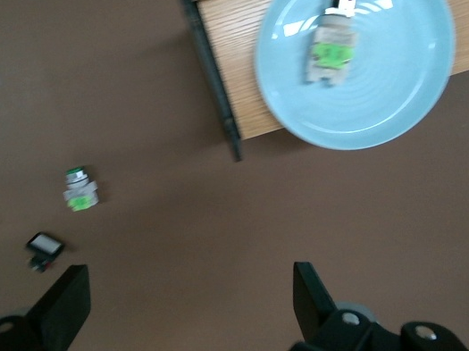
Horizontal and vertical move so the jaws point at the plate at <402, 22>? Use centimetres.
Right by 19.3 cm, then up by 16.2 cm

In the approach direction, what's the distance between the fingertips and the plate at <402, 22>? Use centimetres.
About 18.8 cm

